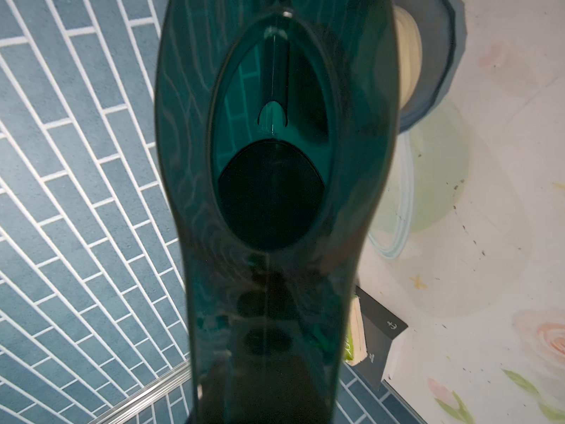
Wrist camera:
Distance of point (131, 346) from the lens (centimetres)? No need to be exact.
52
Tell me how far into the scene point (64, 217) sits, measured from the camera. Give it in centimetres. No need to be exact.
36
Point (488, 129) vs point (377, 308): is the first one nearer the camera?
Yep
